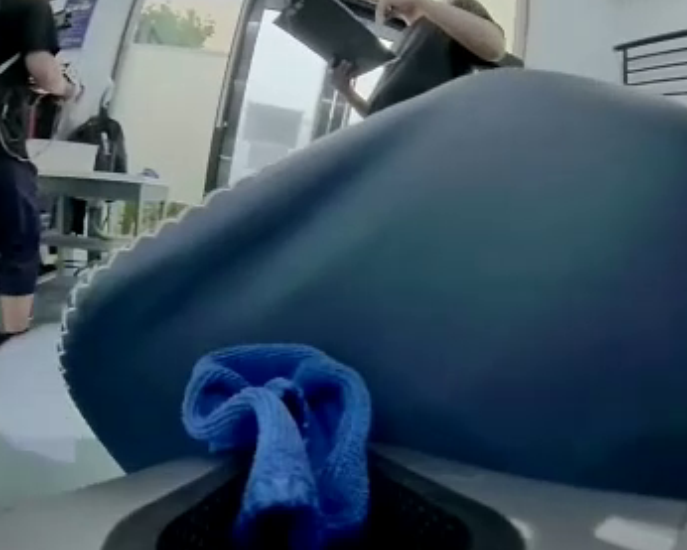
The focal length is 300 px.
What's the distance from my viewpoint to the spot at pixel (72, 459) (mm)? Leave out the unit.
553
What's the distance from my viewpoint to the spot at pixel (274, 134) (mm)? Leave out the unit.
2257
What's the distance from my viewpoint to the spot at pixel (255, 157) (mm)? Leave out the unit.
2260
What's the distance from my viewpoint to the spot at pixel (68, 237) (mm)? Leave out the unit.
1232
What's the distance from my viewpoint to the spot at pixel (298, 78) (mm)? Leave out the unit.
2206
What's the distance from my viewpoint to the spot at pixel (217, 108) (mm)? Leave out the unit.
2076
